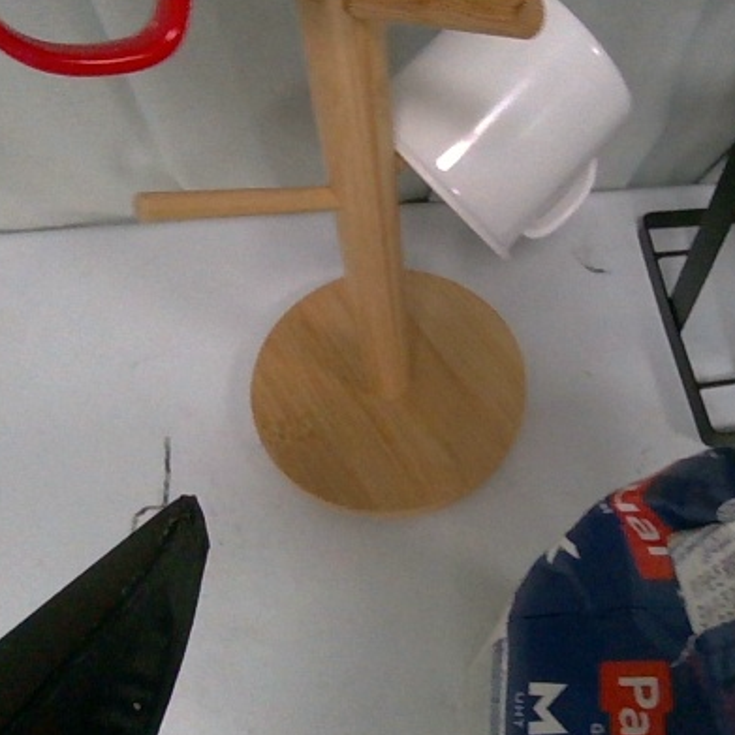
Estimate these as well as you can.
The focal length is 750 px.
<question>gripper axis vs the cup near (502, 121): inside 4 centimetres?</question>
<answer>Yes.</answer>
